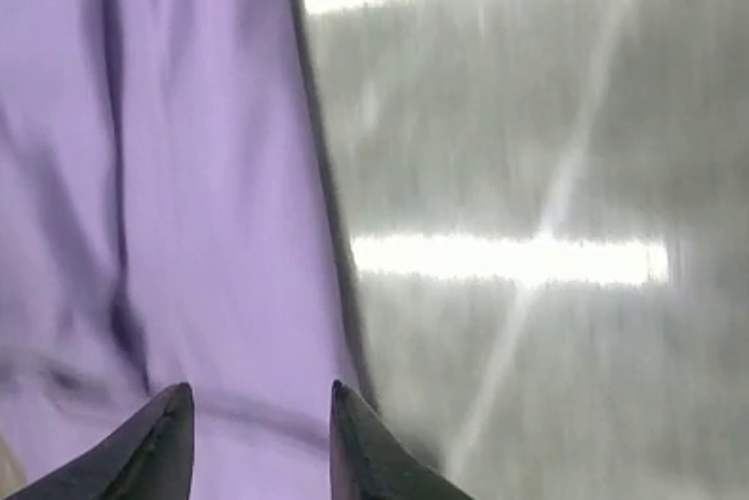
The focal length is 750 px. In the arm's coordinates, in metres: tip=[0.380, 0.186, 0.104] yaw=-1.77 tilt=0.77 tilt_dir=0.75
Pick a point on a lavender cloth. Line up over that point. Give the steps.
Lavender cloth: pixel (77, 16)
Spot straight below the gripper: (467, 264)
Error right in the image ~ -0.149 m
Error up in the image ~ 0.061 m
Image right, in the arm's axes = (cos(yaw), sin(yaw)) = (cos(-1.77), sin(-1.77)) = (-0.198, -0.980)
Image up, in the arm's axes = (-sin(yaw), cos(yaw)) = (0.980, -0.198)
Move = error right * image right + error up * image up = -0.149 * (-0.198, -0.980) + 0.061 * (0.980, -0.198) = (0.089, 0.134) m
Target = tip + move = (0.380, 0.186) + (0.089, 0.134) = (0.469, 0.320) m
Distance to move = sqrt(0.089**2 + 0.134**2) = 0.161 m
Lined up to begin with (within 0.02 m)? 0.161 >= 0.02, so no
